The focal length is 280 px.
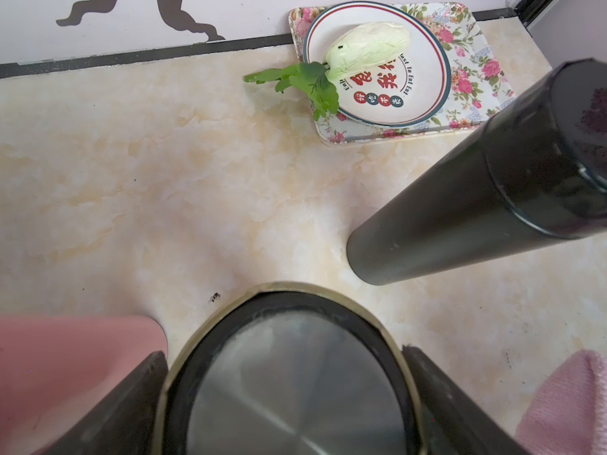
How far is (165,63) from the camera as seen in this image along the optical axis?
330 millimetres

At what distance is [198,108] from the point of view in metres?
0.323

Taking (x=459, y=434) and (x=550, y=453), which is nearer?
(x=459, y=434)

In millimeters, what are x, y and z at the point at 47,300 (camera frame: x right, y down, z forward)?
(-235, 63, 240)

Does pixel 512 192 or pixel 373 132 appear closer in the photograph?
pixel 512 192

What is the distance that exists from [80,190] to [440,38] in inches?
20.77

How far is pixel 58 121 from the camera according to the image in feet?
0.933

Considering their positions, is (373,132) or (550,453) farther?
(373,132)

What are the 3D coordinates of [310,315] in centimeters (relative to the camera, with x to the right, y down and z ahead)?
(0.2, 2.3, 8.1)

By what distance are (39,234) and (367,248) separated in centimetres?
31.8

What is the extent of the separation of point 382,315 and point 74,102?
1.347 feet

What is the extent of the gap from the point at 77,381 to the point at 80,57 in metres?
0.387

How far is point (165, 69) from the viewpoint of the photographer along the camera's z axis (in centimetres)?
32.8

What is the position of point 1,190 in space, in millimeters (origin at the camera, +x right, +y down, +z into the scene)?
(-307, -35, 255)

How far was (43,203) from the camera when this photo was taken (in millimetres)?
261

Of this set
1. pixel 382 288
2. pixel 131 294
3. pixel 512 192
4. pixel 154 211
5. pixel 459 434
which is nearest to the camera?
pixel 459 434

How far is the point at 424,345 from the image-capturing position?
30.5cm

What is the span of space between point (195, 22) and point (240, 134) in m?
0.166

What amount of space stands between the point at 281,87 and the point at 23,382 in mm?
313

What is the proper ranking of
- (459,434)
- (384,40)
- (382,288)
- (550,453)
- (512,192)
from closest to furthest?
(459,434) < (512,192) < (550,453) < (382,288) < (384,40)

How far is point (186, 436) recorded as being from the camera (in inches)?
2.86

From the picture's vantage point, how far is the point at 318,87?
0.308 m

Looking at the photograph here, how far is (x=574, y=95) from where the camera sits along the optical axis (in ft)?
0.359
